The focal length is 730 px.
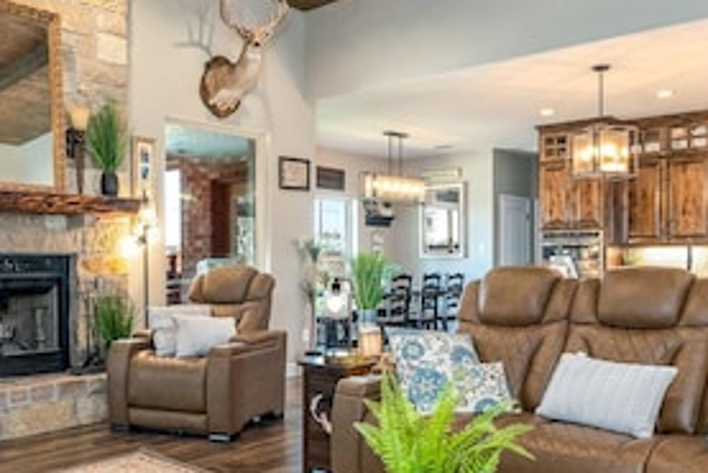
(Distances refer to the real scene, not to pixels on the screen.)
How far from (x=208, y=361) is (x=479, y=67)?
3.15m

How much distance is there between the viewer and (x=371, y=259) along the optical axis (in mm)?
4450

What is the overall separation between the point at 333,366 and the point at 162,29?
3708 millimetres

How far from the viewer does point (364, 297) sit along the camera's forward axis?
447 cm

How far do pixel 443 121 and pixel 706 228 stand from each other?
304 centimetres

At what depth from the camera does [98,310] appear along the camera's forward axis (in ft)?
17.8

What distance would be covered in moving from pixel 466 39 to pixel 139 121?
108 inches

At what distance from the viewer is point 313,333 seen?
759 centimetres

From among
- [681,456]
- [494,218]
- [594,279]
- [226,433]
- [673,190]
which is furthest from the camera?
[494,218]

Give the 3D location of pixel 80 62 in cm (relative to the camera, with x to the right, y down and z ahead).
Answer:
(-206, -130, 550)

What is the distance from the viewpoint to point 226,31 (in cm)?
663

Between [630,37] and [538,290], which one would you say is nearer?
[538,290]

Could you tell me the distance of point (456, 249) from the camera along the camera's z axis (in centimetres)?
1116

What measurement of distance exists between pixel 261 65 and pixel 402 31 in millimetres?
1309

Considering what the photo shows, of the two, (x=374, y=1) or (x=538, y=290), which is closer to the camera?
(x=538, y=290)

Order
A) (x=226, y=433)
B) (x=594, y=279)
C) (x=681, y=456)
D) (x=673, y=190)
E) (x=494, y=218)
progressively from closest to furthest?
(x=681, y=456) → (x=594, y=279) → (x=226, y=433) → (x=673, y=190) → (x=494, y=218)

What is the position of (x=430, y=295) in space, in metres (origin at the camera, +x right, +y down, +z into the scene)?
(1.06, 0.83, 10.06)

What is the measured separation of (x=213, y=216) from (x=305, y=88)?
138 inches

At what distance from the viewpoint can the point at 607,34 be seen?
5082 millimetres

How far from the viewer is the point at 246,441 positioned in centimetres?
466

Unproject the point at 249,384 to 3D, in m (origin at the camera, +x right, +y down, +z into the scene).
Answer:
(-0.71, 1.01, 4.85)

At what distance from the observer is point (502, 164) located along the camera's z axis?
11.0 metres

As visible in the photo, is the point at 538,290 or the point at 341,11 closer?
the point at 538,290
